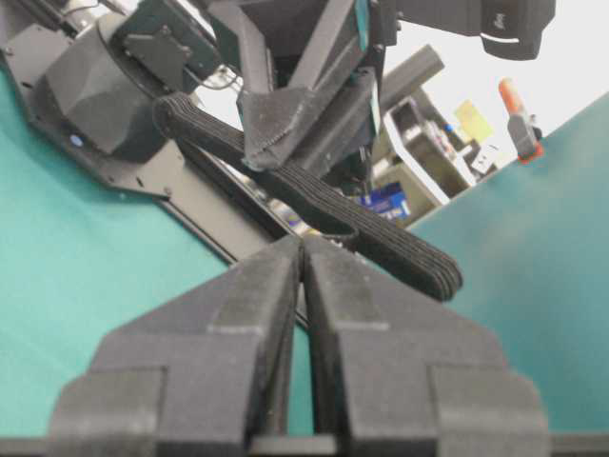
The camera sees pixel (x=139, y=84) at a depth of 537 mm.
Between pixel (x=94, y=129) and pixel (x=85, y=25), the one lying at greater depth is pixel (x=85, y=25).
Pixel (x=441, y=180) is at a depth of 2748 mm.
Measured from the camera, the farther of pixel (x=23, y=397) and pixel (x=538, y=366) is pixel (x=538, y=366).
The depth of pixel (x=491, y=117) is 3030 mm.
